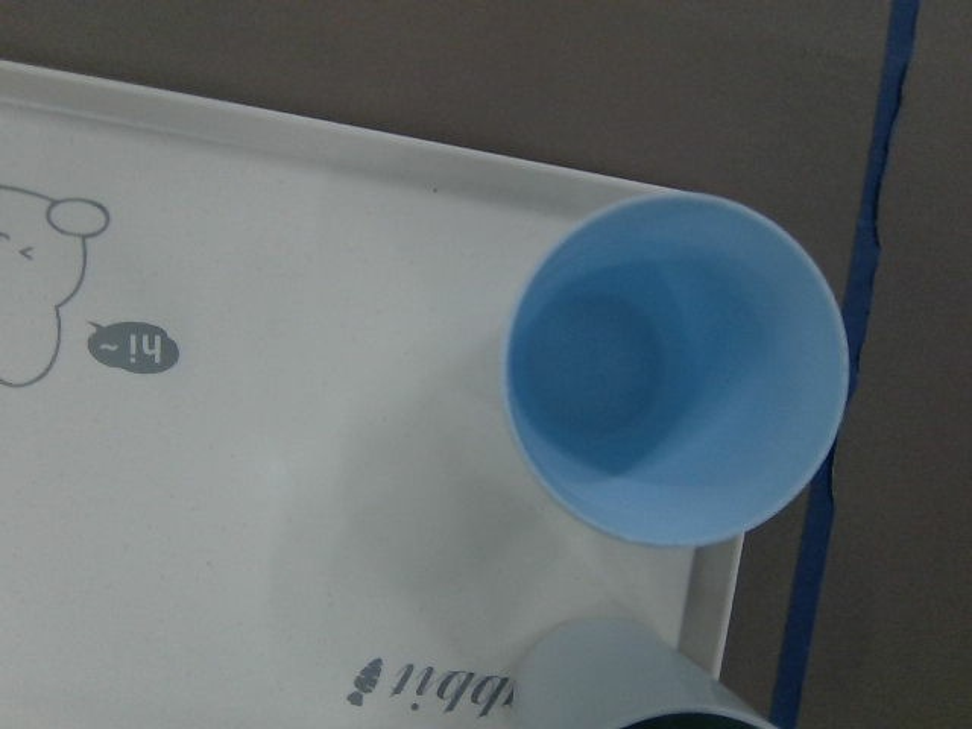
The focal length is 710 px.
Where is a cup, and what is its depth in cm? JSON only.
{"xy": [676, 345], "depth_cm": 22.3}
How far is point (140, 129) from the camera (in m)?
0.224
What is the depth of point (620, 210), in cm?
15.2
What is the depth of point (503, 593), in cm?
23.4
